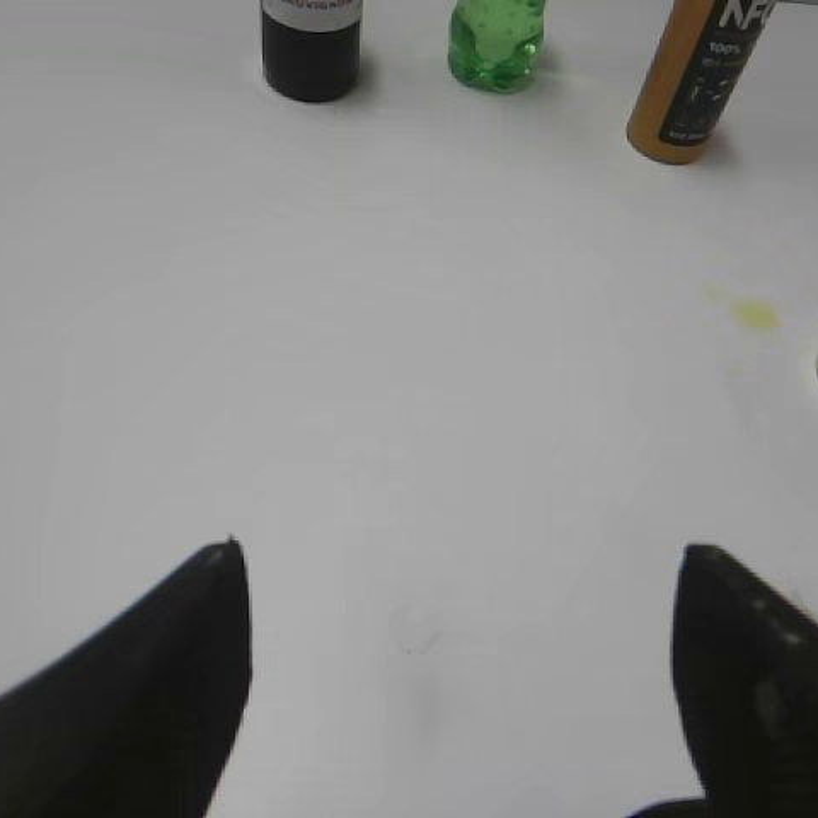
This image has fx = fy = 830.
### Robot, how far forward along the gripper's pointing direction is the wine bottle at 311,46 from your fingertips in inches?
16.1 inches

### remaining gripper advance to the NFC bottle at 699,80 in inches?
14.9 inches

### How much more must the gripper move forward for its fingers to be level with the green soda bottle at 496,43 in inches?
17.2 inches

### Camera view: the NFC bottle at 699,80 left or right of the gripper?
right

### Wrist camera view: which way, up or down, to aim the gripper at the wine bottle at 311,46?
up

